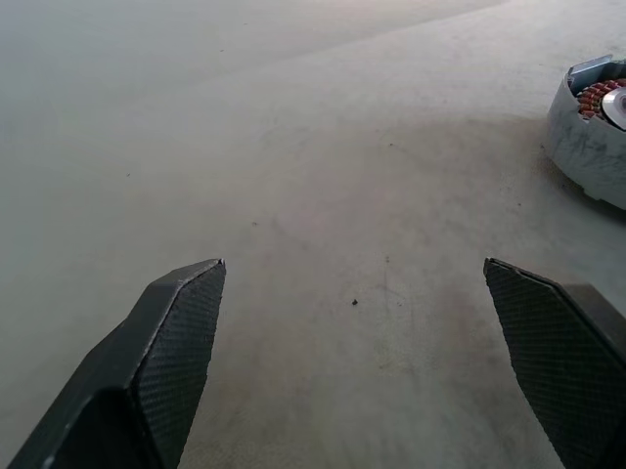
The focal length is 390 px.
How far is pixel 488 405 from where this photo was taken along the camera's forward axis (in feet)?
0.272

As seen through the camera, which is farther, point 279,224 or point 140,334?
point 279,224

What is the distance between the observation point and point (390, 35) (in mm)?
231

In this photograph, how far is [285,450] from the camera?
0.078 metres

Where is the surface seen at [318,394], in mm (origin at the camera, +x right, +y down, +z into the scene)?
(1, 36, 88)

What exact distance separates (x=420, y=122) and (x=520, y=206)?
0.193ft

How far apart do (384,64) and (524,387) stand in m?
0.176

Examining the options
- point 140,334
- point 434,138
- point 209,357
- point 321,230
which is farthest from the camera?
point 434,138

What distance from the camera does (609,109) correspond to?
0.406ft

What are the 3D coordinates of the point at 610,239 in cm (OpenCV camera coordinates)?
(9.3, 0.1, 11.8)

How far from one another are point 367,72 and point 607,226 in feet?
0.428

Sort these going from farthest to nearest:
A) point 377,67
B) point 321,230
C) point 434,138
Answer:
1. point 377,67
2. point 434,138
3. point 321,230

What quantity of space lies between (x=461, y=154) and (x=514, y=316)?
81 millimetres

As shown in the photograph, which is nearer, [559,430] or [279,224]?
[559,430]

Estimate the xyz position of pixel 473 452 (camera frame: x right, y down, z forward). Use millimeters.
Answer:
(33, 44, 77)

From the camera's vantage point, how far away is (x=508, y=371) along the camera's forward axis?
0.286 ft

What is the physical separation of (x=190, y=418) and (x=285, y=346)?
0.029 m

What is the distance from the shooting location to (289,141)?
0.517ft

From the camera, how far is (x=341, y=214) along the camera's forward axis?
129 millimetres

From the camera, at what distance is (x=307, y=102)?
0.587ft

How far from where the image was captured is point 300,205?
132 mm

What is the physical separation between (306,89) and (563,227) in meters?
0.127

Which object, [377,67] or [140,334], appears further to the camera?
[377,67]
